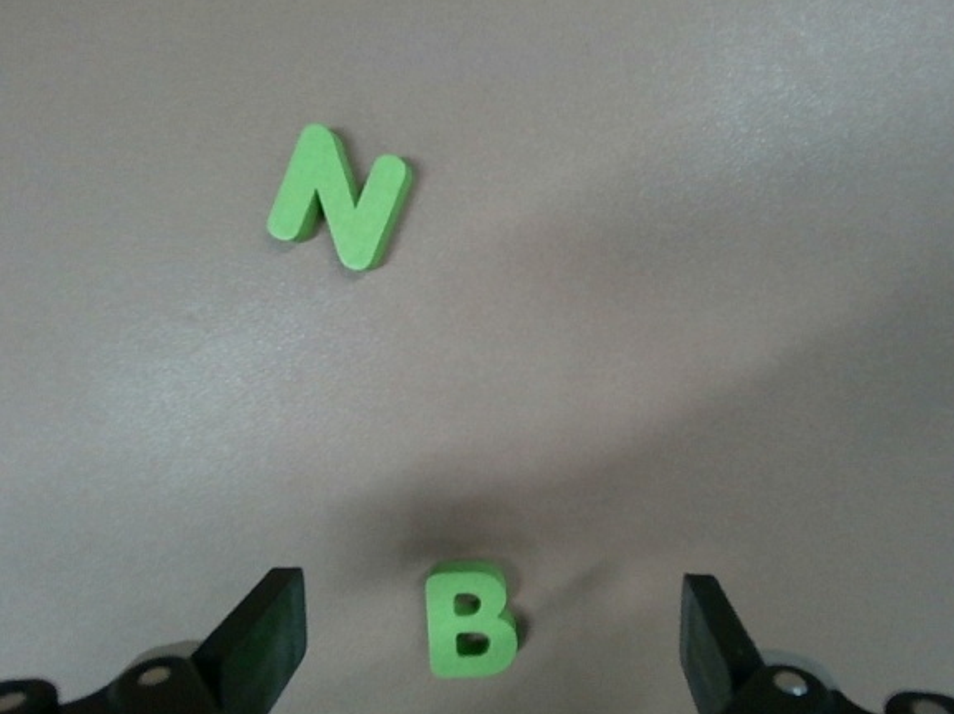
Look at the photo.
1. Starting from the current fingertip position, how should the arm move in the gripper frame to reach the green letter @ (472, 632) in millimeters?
Move the gripper 7 mm to the left, 15 mm down and 14 mm forward.
